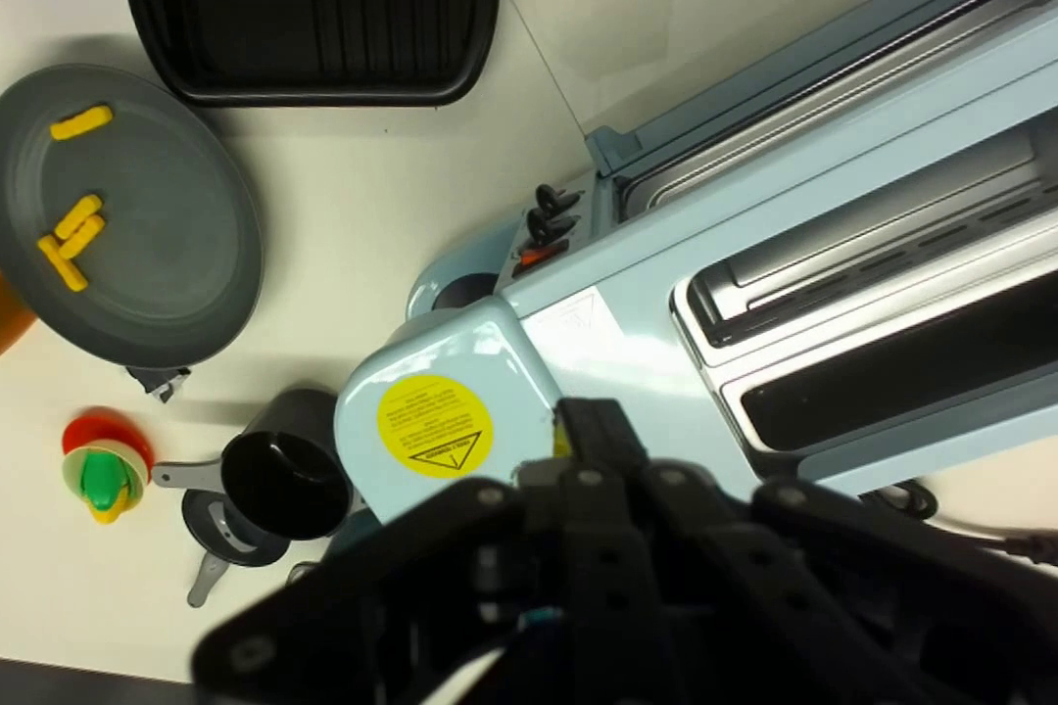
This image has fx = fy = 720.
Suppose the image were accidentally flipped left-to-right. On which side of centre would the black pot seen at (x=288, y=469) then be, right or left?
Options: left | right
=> right
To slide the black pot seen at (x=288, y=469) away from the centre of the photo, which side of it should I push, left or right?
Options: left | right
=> right
